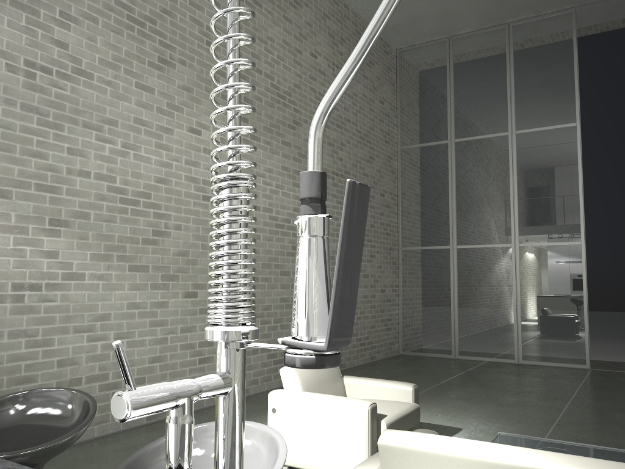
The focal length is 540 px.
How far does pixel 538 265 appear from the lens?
9.12 meters

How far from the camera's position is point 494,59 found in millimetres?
9777

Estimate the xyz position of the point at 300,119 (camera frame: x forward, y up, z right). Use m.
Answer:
(7.65, 1.62, -0.17)

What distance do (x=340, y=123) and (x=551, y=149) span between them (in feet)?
11.9

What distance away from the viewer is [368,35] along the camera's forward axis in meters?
0.33

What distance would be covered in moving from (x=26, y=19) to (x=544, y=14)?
8.36 metres

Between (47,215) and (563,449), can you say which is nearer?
(563,449)

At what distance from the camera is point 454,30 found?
1001 cm

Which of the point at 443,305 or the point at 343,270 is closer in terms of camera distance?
the point at 343,270

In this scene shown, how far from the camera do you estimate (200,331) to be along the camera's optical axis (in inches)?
227

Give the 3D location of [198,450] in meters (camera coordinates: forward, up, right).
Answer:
(1.55, -0.62, -0.32)

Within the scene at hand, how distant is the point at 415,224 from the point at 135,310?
6.45 meters

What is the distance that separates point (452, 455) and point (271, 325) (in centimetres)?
489

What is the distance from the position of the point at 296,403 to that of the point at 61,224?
241 centimetres

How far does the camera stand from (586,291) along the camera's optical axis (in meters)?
8.70

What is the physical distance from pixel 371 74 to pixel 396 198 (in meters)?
2.38

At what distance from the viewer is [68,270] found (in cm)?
448

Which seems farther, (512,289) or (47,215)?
(512,289)

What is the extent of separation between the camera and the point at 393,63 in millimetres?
10671

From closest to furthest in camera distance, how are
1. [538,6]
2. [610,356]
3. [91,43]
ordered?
[91,43]
[538,6]
[610,356]

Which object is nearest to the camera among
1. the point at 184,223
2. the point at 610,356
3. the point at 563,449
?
the point at 563,449

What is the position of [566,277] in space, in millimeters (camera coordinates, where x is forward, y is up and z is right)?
(8877, -706, 4159)

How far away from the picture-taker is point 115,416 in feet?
0.96
